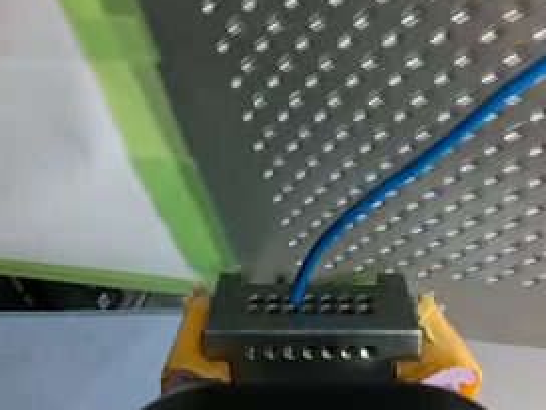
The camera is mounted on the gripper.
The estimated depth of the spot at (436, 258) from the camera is 35 cm.
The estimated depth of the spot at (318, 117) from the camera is 31 cm.
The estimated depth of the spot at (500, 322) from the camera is 38 cm.
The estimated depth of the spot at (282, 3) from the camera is 27 cm.
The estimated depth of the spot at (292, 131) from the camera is 32 cm.
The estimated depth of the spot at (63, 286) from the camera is 94 cm.
